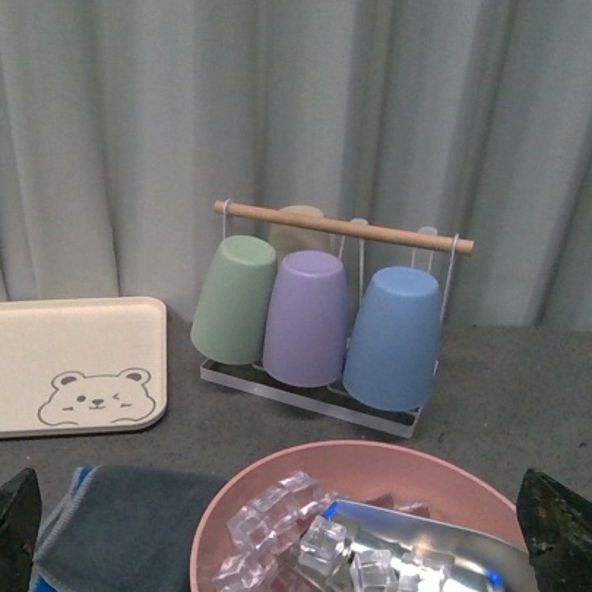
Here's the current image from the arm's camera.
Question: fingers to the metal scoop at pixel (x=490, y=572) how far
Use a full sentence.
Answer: From the end effector fingertips to the metal scoop at pixel (x=490, y=572) it is 26.5 cm.

